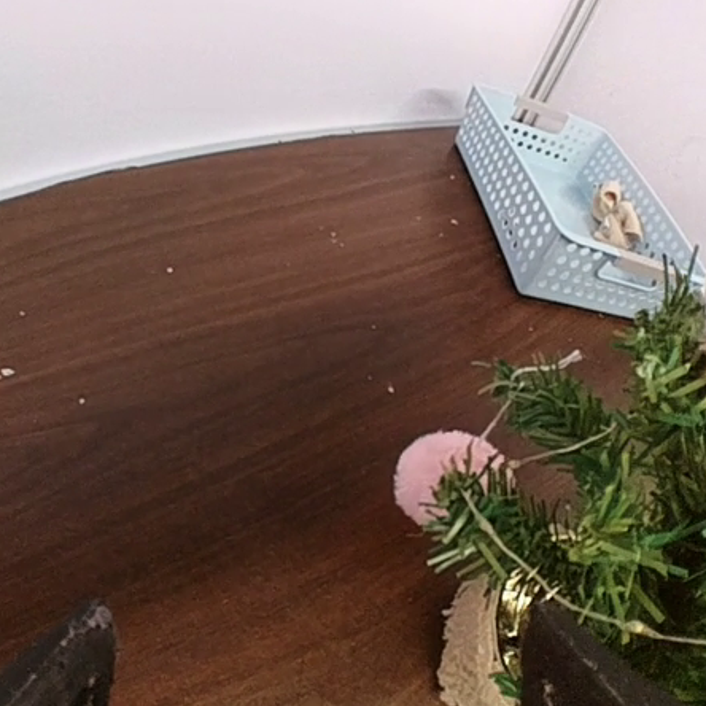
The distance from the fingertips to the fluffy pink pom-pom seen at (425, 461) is 9.6 inches.
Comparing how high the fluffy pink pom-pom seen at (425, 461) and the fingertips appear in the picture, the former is higher.
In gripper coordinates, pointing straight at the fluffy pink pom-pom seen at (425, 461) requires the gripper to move down.
